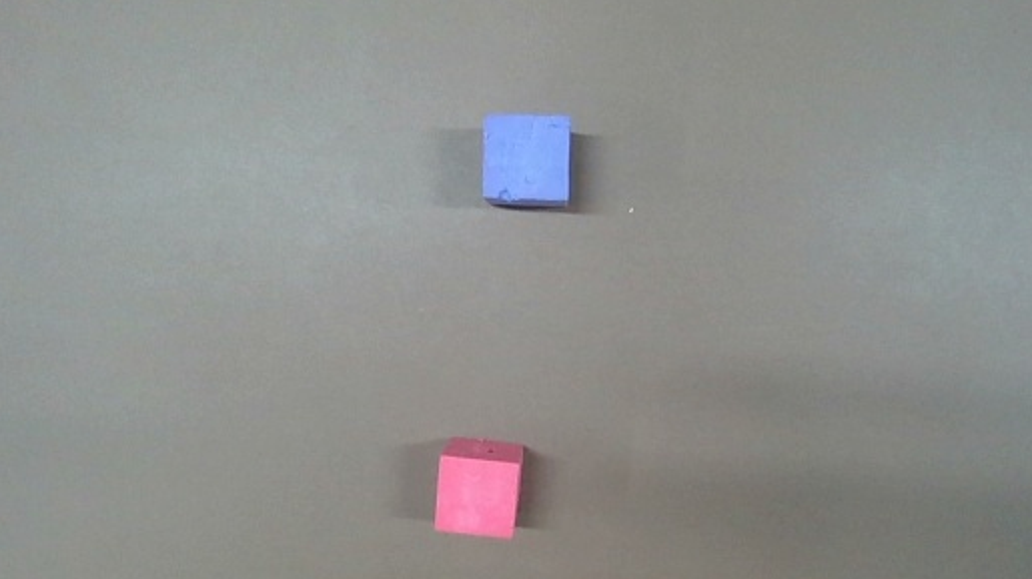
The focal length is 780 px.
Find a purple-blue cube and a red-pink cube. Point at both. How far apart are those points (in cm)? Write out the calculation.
Purple-blue cube: at (528, 145), depth ≈ 54.8 cm
Red-pink cube: at (479, 477), depth ≈ 58.0 cm
Gap across the image ≈ 24.2 cm
Depth gap = 58.0 - 54.8 = 3.2 cm
Total distance = √(gap across the image² + depth gap²) = √(24.2² + 3.2²) = 24.4 cm
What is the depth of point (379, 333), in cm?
62.6
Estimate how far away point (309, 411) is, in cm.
63.5
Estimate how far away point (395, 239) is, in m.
0.616
